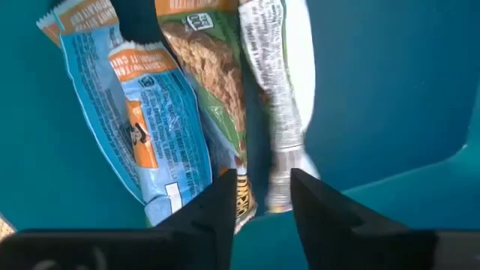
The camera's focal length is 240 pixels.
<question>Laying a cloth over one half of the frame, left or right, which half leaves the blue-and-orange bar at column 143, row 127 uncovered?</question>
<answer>right</answer>
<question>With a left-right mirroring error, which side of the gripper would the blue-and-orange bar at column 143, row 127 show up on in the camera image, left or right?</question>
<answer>right</answer>
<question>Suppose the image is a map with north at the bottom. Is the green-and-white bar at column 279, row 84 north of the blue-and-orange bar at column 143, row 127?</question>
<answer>no</answer>
